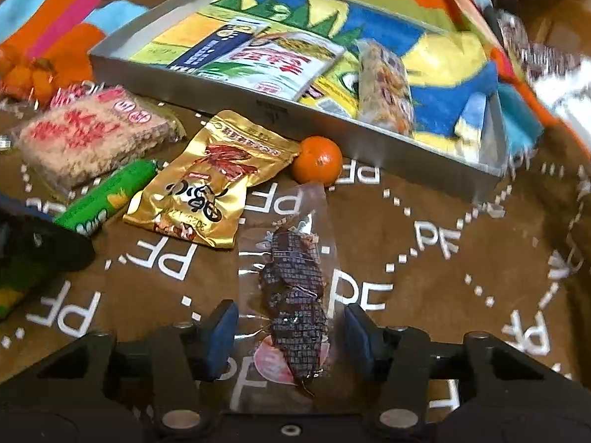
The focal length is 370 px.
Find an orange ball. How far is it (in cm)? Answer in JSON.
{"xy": [318, 162], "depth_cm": 22.3}
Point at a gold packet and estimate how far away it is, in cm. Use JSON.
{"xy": [194, 200], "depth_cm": 19.0}
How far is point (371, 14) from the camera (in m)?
0.388
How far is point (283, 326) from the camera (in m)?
0.134
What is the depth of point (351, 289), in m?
0.171
